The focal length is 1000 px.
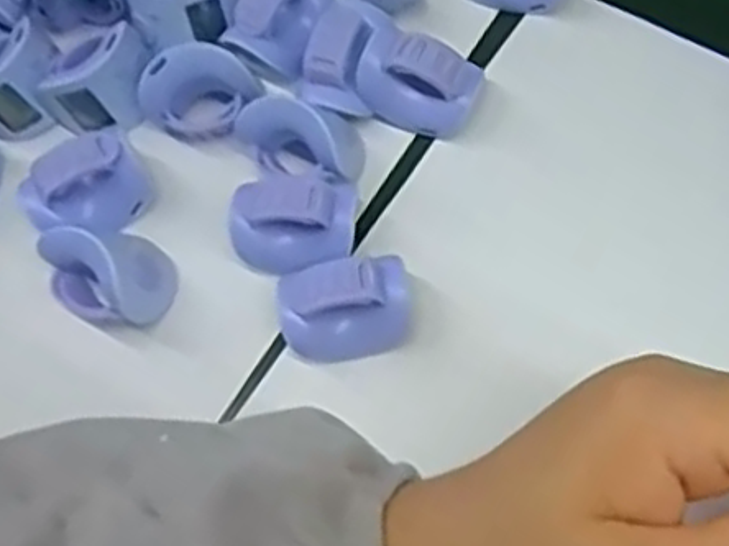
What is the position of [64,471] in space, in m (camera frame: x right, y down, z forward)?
(-0.078, 0.053, 0.284)

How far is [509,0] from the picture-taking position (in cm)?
37.2

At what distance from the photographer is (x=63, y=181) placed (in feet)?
1.17

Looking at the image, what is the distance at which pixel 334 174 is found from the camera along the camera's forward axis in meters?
0.35

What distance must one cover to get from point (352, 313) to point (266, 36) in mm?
114

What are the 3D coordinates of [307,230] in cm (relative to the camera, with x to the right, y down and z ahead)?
(-1.8, -1.4, 33.8)

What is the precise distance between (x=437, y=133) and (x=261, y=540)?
17.5 cm

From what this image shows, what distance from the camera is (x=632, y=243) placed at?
1.315ft

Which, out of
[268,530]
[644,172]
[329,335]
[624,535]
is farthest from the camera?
[644,172]

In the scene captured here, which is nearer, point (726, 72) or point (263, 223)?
point (263, 223)

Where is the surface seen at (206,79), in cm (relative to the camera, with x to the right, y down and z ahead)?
(-5.5, -6.9, 37.4)

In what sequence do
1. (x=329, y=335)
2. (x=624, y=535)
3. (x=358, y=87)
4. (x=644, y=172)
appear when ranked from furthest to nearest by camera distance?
(x=644, y=172), (x=358, y=87), (x=329, y=335), (x=624, y=535)

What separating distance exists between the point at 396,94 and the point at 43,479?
16.5 centimetres

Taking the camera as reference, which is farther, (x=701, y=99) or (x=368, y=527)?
(x=701, y=99)

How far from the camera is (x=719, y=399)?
20.3cm

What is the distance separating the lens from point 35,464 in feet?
0.96

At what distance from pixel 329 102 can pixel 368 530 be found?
6.82 inches

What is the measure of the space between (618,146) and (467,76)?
80mm

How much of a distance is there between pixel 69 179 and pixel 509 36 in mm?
162

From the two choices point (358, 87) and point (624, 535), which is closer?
point (624, 535)

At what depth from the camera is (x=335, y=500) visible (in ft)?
0.78

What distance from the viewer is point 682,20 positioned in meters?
2.07

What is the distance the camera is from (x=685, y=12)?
207.4 cm
